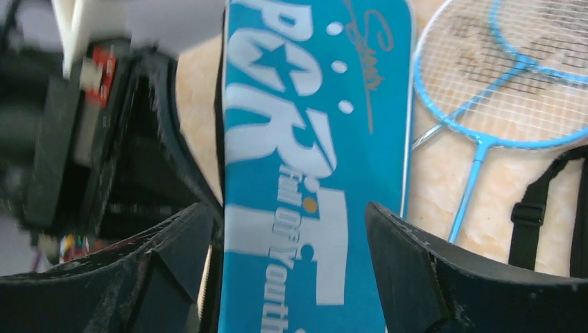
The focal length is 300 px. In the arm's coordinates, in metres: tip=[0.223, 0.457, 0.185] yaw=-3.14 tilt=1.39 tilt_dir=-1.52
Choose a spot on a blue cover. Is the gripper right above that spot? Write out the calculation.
Blue cover: at (317, 95)
Where the gripper would land: (309, 245)
Gap right in the picture ≈ 0.009 m
Gap up in the picture ≈ 0.137 m
Picture right, in the arm's axes = (cos(yaw), sin(yaw)) = (cos(-3.14), sin(-3.14)) = (-1.000, -0.002)
Picture up, in the arm's axes = (-sin(yaw), cos(yaw)) = (0.002, -1.000)
Move = gap right * picture right + gap up * picture up = 0.009 * (-1.000, -0.002) + 0.137 * (0.002, -1.000) = (-0.009, -0.137) m
Goal = tip + move = (0.223, 0.457) + (-0.009, -0.137) = (0.214, 0.320) m
Length of the move = sqrt((-0.009)^2 + (-0.137)^2) = 0.137 m
Lined up (within 0.02 m)? 0.137 >= 0.02, so no
